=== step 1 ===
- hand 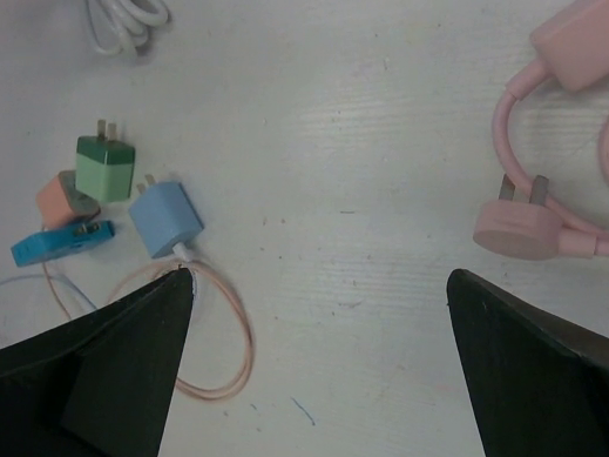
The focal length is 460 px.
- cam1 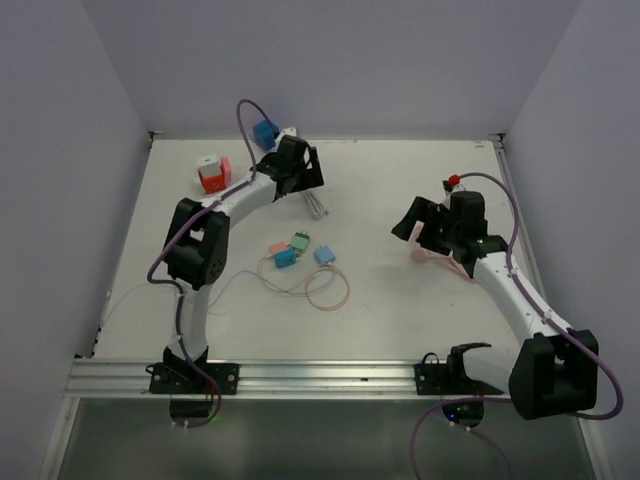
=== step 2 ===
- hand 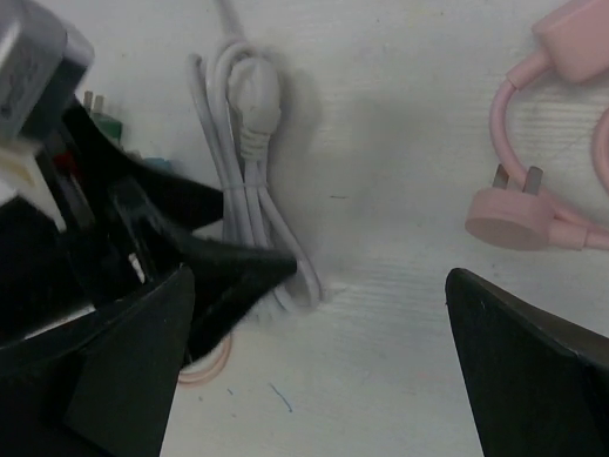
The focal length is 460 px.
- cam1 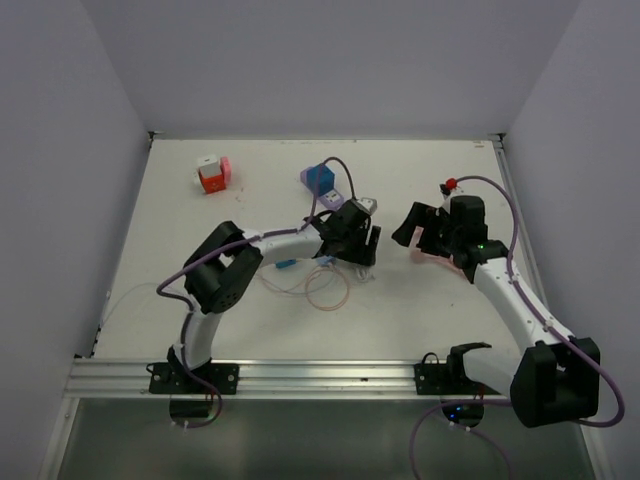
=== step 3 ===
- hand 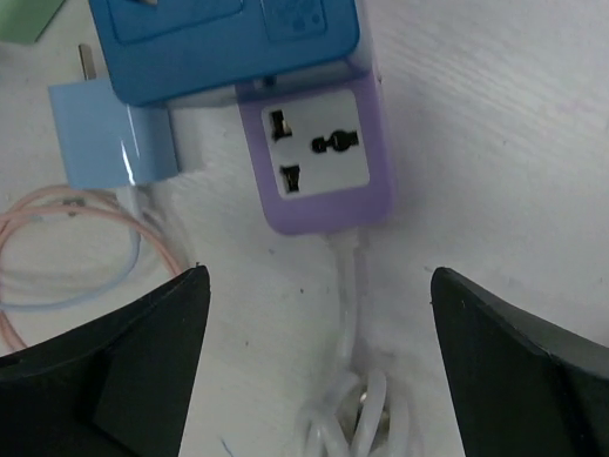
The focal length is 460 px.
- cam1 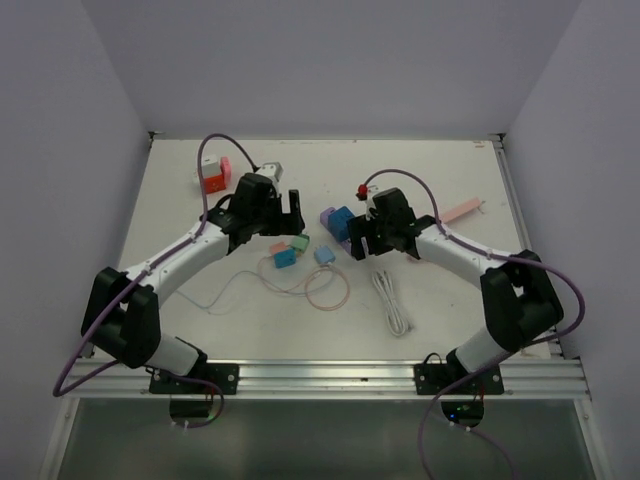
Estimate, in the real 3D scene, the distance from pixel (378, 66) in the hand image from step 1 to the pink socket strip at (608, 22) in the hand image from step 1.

11.8 centimeters

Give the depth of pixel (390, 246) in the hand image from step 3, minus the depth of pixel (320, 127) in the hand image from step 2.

-8.2 centimeters

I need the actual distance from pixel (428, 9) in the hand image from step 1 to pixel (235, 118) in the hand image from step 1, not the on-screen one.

14.2 centimeters

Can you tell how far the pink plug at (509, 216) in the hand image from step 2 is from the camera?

19.2 centimeters

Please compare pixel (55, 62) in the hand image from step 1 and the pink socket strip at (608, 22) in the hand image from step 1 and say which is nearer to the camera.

the pink socket strip at (608, 22) in the hand image from step 1

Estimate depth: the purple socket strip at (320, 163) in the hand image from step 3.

16.2 centimeters

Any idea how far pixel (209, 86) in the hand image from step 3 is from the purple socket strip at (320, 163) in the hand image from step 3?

6.5 centimeters

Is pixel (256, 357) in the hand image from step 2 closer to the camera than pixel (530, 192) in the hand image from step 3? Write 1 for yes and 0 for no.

0

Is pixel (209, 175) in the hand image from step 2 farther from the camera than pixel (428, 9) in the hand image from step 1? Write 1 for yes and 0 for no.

1

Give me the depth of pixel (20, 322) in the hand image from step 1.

51.4 centimeters

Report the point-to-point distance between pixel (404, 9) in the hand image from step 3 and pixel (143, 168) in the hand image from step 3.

11.7 centimeters

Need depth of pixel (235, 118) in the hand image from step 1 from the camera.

31.5 centimeters

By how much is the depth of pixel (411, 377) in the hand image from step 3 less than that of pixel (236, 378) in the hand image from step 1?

14.1 centimeters

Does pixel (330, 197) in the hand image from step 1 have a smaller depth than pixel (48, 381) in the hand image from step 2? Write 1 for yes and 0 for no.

0

